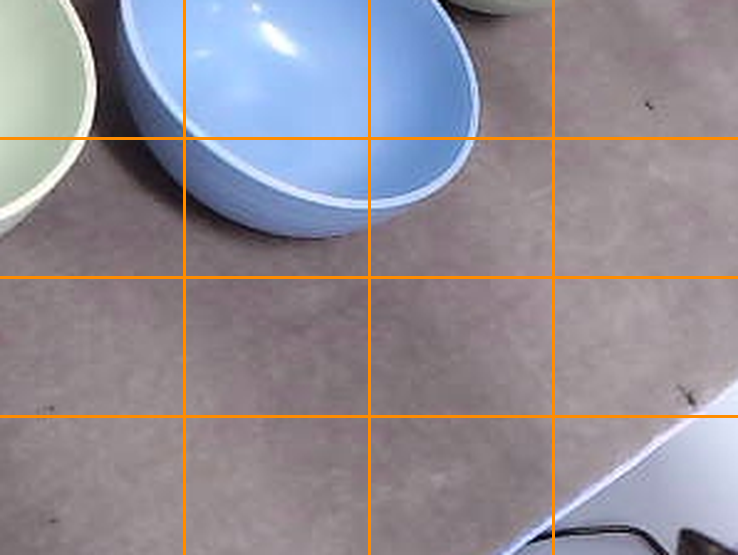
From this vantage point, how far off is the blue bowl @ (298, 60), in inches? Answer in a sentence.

The blue bowl @ (298, 60) sits about 18.1 in away.

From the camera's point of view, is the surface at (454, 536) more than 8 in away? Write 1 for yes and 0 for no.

1

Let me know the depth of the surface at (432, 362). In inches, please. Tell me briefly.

16.8 in from the camera.

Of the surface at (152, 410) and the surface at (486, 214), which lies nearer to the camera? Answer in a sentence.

The nearer one is the surface at (152, 410).

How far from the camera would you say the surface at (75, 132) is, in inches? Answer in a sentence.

The depth is 13.2 in.

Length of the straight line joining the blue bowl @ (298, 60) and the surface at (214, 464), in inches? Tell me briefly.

Close to 7.1 in.

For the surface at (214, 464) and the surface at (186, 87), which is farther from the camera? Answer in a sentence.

The surface at (186, 87) is the farther one.

